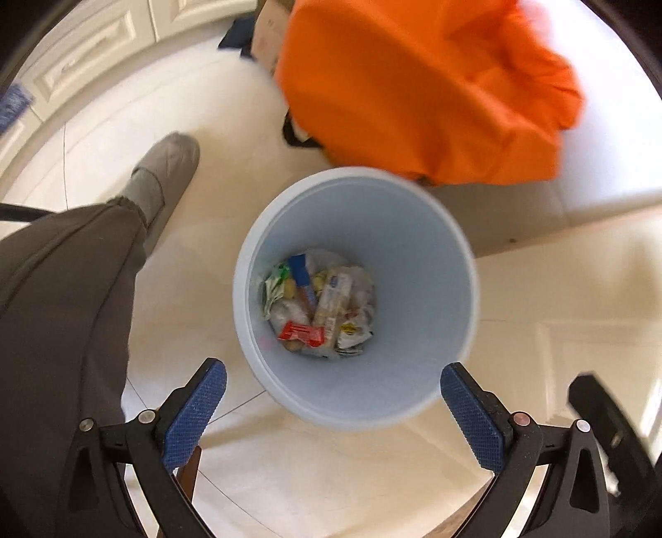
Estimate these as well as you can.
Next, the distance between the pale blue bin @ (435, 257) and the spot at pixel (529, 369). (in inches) approx. 10.1 inches
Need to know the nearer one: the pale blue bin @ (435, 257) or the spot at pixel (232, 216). the pale blue bin @ (435, 257)
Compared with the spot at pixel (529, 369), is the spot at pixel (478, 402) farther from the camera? no
